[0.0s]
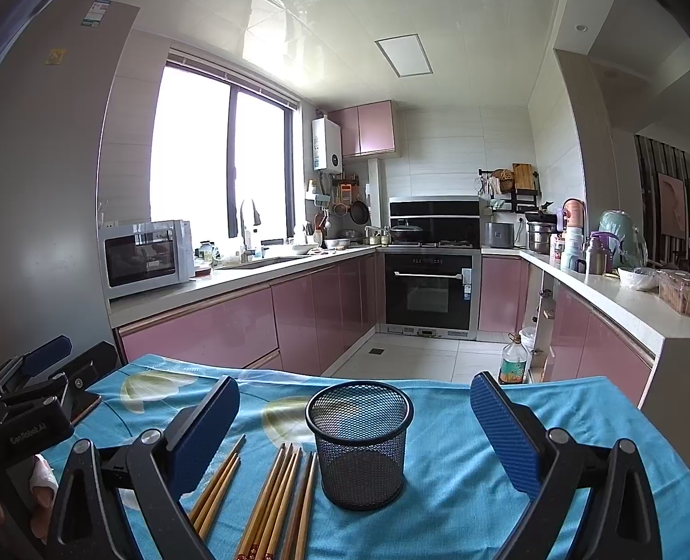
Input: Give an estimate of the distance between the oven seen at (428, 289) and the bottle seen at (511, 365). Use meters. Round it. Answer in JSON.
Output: {"estimate_m": 1.0}
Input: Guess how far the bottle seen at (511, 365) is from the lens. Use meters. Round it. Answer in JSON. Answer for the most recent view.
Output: {"estimate_m": 1.4}
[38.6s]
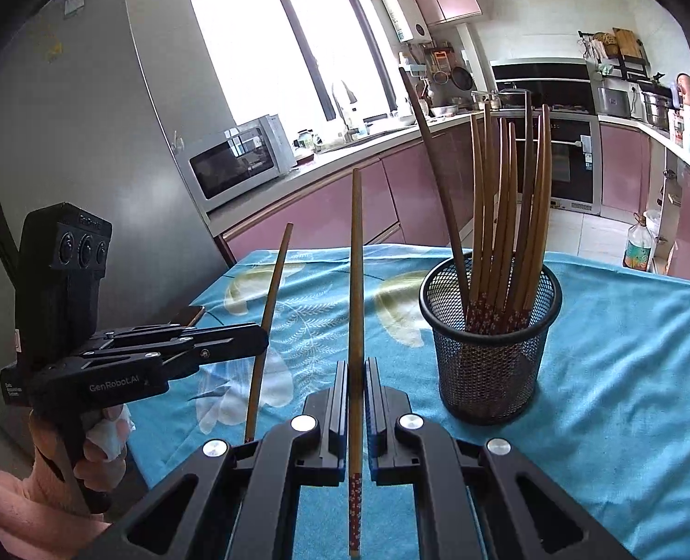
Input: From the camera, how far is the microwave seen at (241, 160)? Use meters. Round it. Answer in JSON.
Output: {"estimate_m": 0.9}
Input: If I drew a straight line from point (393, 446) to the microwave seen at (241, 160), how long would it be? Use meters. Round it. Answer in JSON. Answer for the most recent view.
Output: {"estimate_m": 1.0}
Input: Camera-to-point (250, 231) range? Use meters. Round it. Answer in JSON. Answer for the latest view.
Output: {"estimate_m": 0.8}
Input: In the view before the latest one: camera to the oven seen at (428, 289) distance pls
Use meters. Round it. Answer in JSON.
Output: {"estimate_m": 2.3}
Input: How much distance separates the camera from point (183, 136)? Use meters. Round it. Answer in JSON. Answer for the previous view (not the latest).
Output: {"estimate_m": 1.4}
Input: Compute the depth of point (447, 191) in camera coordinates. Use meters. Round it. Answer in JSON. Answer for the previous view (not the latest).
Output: {"estimate_m": 2.6}
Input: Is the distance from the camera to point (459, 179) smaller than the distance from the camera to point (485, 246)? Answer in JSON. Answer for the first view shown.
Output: {"estimate": false}
